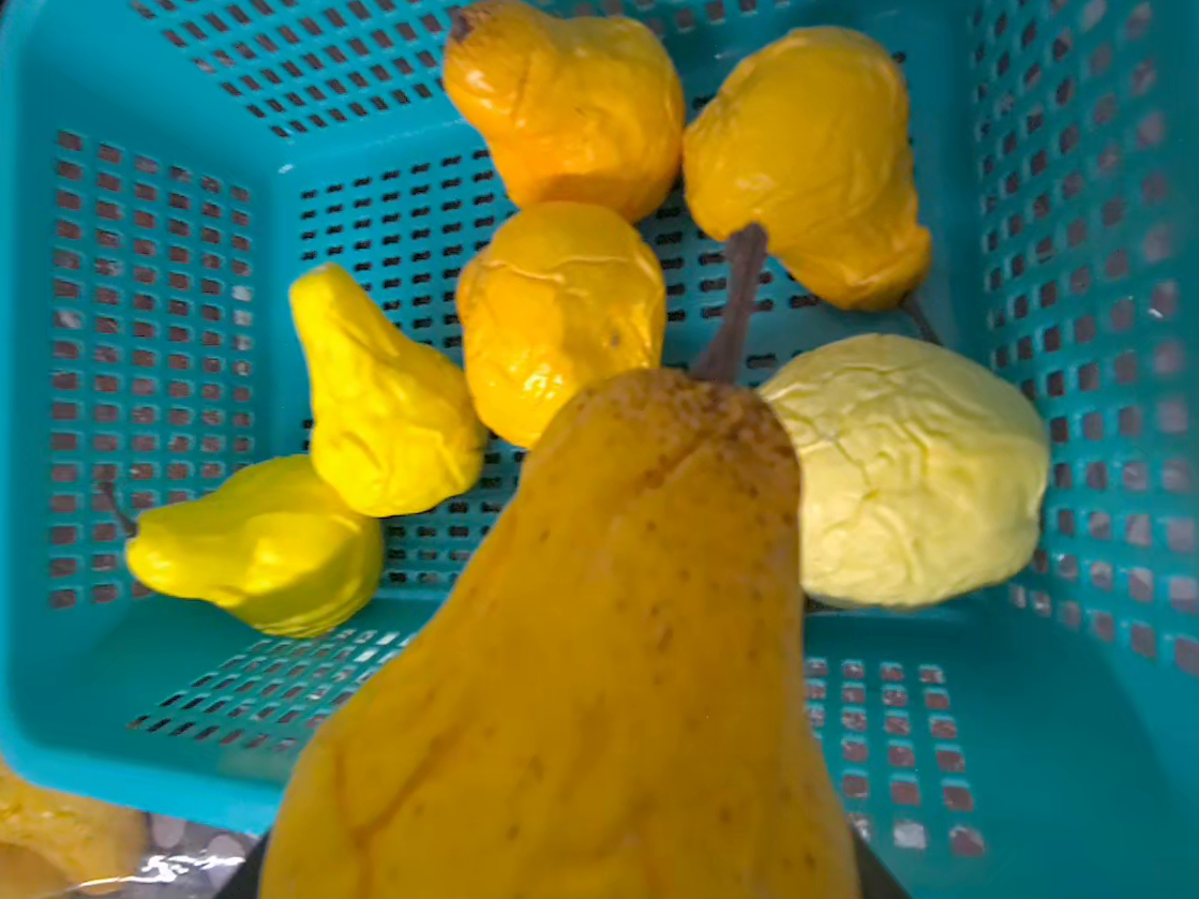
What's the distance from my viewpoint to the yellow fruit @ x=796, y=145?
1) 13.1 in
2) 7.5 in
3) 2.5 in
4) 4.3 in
2

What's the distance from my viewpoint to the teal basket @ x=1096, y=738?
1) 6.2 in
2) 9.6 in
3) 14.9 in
1

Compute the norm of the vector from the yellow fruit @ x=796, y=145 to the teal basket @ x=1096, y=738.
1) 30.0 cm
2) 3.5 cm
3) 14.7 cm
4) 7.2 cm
3

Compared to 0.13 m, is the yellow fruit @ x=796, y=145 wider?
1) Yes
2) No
2

